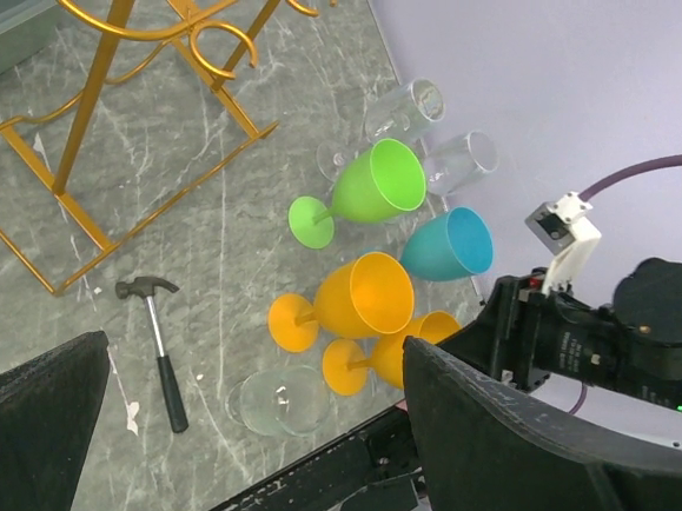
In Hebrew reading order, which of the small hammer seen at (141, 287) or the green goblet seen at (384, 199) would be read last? the small hammer
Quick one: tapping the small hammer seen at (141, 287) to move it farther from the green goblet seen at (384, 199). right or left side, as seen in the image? right
